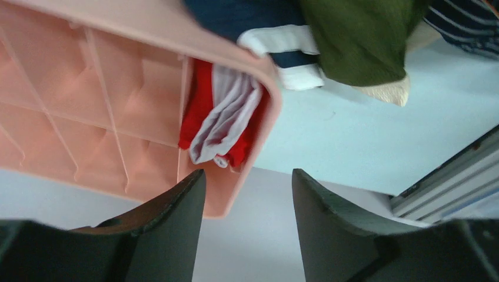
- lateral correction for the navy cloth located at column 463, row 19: Right.
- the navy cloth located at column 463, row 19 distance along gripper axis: 56 millimeters.
